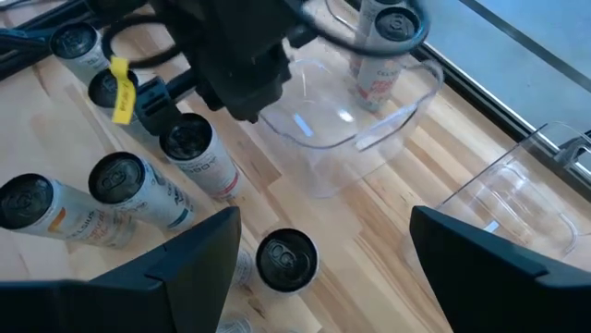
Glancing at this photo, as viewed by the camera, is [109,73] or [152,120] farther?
[109,73]

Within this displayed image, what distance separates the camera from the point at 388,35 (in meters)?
0.354

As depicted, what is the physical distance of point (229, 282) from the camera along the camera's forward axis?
95 mm

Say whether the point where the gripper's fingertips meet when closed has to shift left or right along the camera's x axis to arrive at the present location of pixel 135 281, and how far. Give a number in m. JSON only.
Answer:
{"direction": "left", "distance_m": 0.042}

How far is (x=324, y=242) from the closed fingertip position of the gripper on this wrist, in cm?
32.1

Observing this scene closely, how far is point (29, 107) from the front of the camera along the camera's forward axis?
0.498 metres

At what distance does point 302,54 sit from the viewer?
1.764ft

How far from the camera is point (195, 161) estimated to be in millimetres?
304

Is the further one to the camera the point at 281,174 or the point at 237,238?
the point at 281,174

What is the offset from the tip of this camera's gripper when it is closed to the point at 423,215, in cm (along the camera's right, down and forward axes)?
(2.9, -0.3, -1.2)

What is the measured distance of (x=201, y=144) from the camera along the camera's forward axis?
0.999 feet

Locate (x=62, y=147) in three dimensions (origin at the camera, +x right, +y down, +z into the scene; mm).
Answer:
(-379, -30, 471)

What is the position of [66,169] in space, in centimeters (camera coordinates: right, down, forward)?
(-36.1, 0.5, 45.7)

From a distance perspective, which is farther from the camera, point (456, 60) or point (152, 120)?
point (456, 60)

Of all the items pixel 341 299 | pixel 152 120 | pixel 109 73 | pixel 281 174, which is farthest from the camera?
pixel 281 174

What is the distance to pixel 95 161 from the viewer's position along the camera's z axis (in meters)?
0.462

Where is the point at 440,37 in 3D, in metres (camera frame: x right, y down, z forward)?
(0.783, -0.718, 1.659)

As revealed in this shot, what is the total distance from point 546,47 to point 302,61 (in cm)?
180.5

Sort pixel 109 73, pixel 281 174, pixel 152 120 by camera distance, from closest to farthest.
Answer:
pixel 152 120 → pixel 109 73 → pixel 281 174

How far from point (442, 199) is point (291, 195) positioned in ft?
0.730

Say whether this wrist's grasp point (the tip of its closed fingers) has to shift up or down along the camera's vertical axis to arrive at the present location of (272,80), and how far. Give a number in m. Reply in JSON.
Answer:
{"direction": "up", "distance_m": 0.081}

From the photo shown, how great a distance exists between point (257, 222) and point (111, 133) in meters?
0.282

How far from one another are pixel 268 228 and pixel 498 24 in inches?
76.69

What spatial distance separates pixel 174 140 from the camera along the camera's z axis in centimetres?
30.5

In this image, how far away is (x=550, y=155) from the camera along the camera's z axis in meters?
0.448

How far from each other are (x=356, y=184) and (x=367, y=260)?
0.109 m

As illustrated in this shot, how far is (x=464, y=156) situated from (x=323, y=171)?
22.0 cm
